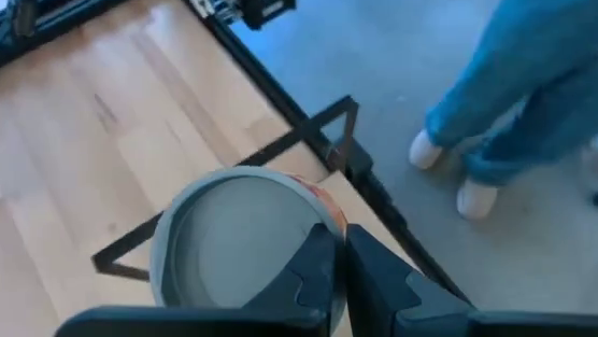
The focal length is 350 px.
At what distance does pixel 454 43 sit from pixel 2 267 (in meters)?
1.58

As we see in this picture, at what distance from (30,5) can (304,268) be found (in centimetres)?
58.3

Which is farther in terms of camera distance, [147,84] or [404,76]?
[404,76]

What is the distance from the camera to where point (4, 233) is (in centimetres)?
40.6

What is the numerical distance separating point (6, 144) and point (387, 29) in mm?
1410

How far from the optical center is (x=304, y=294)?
0.202ft

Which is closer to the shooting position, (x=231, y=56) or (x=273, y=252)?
(x=273, y=252)

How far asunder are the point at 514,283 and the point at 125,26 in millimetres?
1260

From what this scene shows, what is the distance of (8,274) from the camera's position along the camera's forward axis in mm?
387

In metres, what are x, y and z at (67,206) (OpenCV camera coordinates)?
(-0.277, 0.045, 0.415)

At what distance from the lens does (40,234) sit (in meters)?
0.40

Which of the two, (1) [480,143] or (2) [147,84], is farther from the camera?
(1) [480,143]

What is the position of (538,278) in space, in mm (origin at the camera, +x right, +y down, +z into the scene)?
(778, 357, 1098)

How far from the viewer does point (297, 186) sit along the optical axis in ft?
0.35

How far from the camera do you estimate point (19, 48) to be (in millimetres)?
500

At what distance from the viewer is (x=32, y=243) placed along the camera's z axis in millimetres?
399

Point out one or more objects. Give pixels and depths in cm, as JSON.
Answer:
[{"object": "divider strip", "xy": [279, 149], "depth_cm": 23.3}]

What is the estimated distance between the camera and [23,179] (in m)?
0.43
